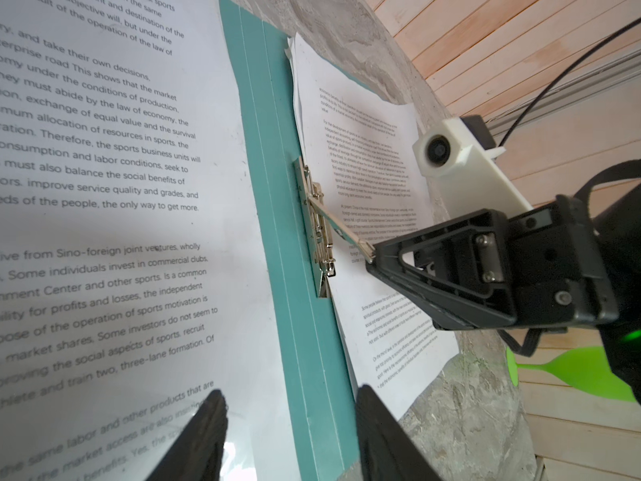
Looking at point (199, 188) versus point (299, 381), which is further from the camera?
point (299, 381)

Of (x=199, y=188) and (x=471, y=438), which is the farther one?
(x=471, y=438)

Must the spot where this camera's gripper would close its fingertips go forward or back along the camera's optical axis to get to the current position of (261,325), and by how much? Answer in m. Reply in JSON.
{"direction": "forward", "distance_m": 0.060}

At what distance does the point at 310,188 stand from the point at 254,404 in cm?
13.9

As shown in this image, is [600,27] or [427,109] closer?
[427,109]

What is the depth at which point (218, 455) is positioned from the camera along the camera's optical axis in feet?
0.260

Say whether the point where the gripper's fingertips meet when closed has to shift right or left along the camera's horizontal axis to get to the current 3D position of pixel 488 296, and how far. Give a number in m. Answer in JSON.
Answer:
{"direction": "right", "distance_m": 0.104}

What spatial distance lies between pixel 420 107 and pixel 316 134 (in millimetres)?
333

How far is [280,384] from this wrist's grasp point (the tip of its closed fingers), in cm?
6.8

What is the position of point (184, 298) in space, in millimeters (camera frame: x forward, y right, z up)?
(124, -66, -26)

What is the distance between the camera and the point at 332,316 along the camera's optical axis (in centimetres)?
20.1

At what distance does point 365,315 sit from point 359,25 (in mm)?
340

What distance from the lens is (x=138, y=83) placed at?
0.128 meters

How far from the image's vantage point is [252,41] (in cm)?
19.8

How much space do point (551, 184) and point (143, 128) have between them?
2.733 ft

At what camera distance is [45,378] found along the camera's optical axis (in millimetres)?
82

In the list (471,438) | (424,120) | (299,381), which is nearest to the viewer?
(299,381)

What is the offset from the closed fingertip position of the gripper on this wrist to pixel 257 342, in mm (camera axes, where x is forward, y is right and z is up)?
(56, -25, -1)

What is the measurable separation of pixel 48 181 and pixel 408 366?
0.288 m

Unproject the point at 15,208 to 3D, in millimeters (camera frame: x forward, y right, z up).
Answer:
(85, -110, 11)

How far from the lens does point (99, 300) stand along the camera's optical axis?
0.098m

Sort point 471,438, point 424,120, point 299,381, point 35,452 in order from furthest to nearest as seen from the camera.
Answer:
point 424,120
point 471,438
point 299,381
point 35,452

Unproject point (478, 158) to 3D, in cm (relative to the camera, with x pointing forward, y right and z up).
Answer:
(19.4, 10.4, 5.1)

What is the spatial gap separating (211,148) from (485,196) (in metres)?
0.183

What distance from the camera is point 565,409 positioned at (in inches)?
24.32

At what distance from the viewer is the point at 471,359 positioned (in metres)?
0.415

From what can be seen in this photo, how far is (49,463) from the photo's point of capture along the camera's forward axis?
3.11 inches
